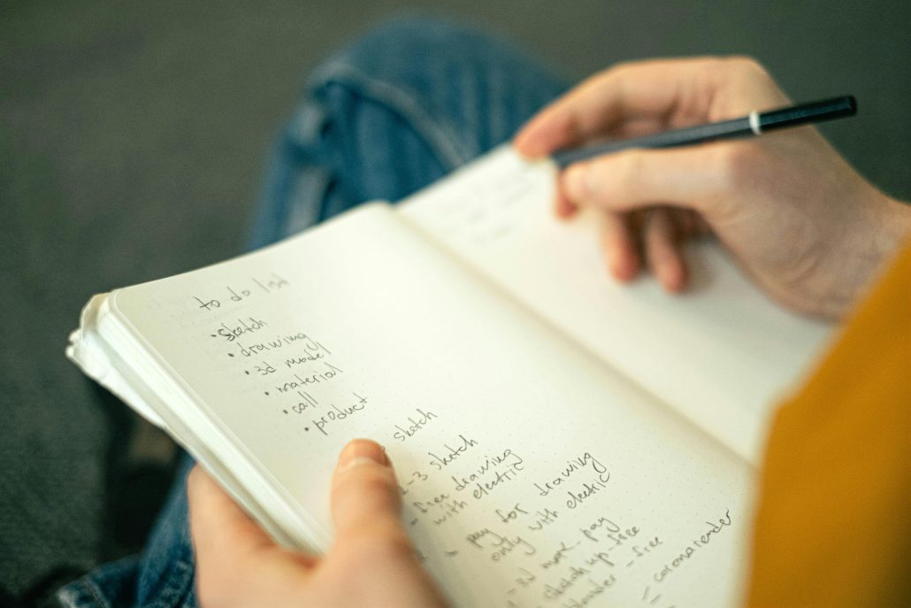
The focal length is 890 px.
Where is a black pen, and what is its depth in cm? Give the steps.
Pixel: (723, 127)
Edge pixels: (553, 157), (856, 105)
Size in pixels = sqrt((856 - 553)^2 + (157 - 105)^2) = 307 px
Physical size: about 12.5 cm
Depth = focal length * physical size / size in pixels = 890 * 12.5 / 307 = 36.2 cm
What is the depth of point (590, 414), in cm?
31.4
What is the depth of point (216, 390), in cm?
29.0
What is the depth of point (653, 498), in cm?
29.8
